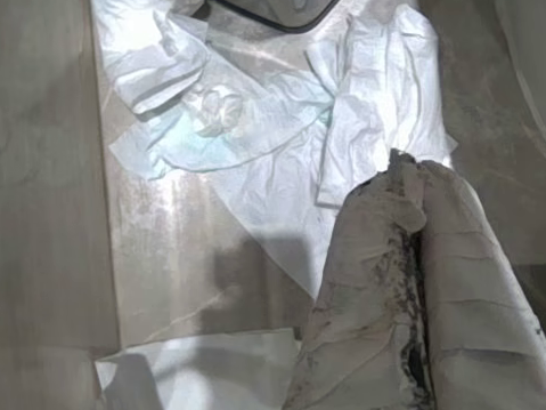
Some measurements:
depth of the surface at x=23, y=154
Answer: 50.0 centimeters
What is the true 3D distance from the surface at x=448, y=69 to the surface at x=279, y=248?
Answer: 21.0 centimeters
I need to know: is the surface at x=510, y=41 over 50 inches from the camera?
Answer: no
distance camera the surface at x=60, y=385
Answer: 52.8 centimeters
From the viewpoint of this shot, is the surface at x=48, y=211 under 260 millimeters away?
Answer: no
